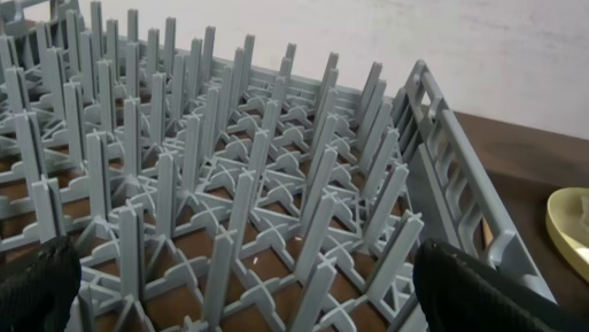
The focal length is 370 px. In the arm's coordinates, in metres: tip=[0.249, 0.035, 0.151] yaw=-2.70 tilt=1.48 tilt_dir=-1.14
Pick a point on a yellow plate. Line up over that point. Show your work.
Yellow plate: at (570, 236)
Going straight down, the gripper lands: below the image
Error right in the image ≈ 0.338 m
Error up in the image ≈ 0.184 m
Image right, in the arm's axes = (cos(yaw), sin(yaw)) = (cos(-2.70), sin(-2.70)) = (-0.904, -0.427)
Image up, in the arm's axes = (-sin(yaw), cos(yaw)) = (0.427, -0.904)
Move = error right × image right + error up × image up = 0.338 × (-0.904, -0.427) + 0.184 × (0.427, -0.904) = (-0.227, -0.311) m
New position = tip + move = (0.249, 0.035) + (-0.227, -0.311) = (0.022, -0.276) m
Length of the move = √((-0.227)² + (-0.311)²) = 0.385 m
Lined up before moving (within 0.02 m)? 0.385 ≥ 0.02, so no
